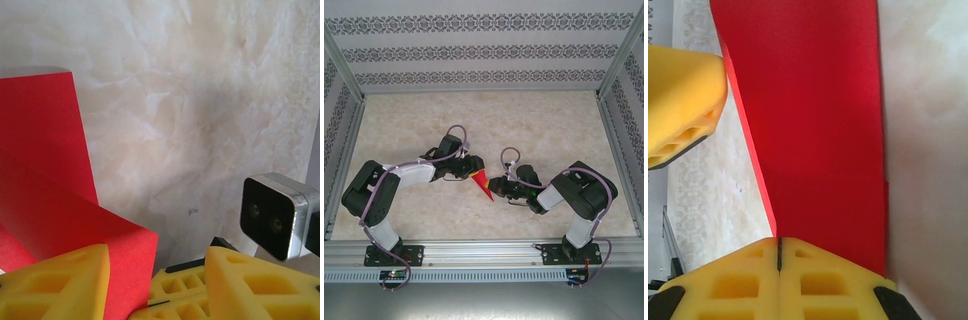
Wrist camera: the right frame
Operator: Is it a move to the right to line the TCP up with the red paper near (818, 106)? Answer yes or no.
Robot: Yes
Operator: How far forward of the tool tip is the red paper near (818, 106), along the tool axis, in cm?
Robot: 4.0cm
